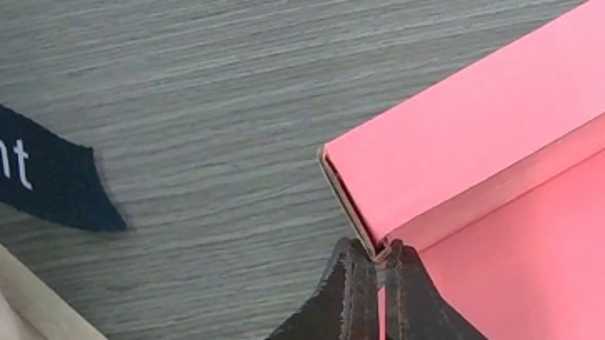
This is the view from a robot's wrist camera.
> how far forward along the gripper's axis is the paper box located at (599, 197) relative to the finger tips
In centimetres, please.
~4.3 centimeters.
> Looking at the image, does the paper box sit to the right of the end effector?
Yes.
